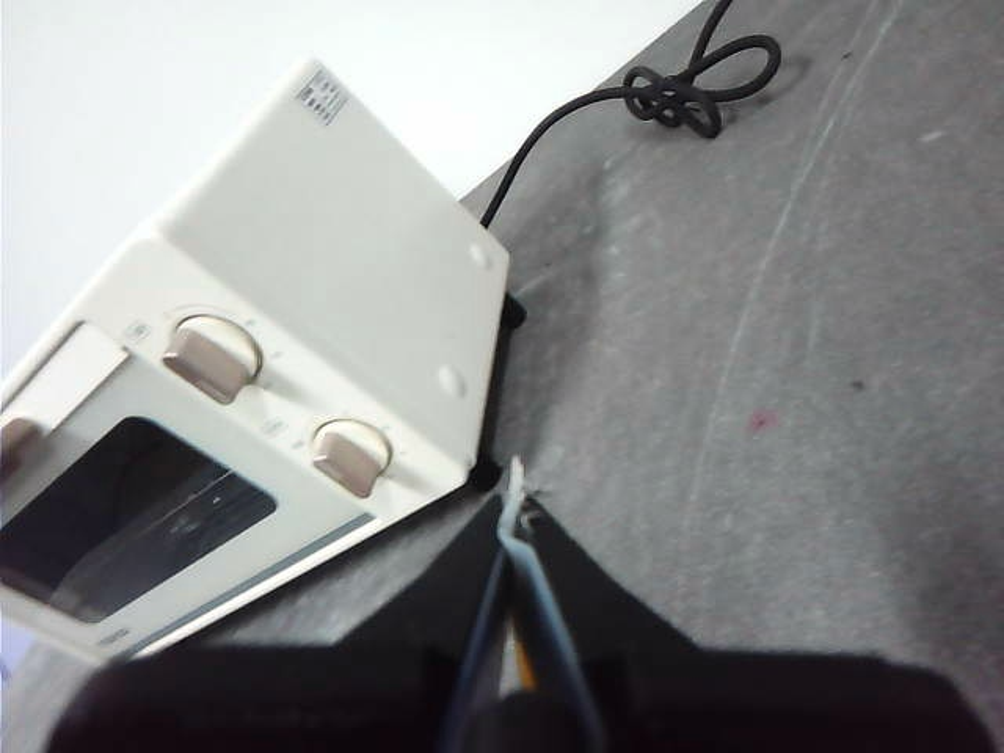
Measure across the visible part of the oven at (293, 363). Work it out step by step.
True span ≈ 40.0 cm
Endpoints: (30, 624), (457, 202)
Span in the image = √((457 − 30)² + (624 − 202)²) = 600 px
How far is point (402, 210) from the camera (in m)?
0.401
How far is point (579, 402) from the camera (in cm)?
36.9
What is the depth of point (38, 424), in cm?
33.9
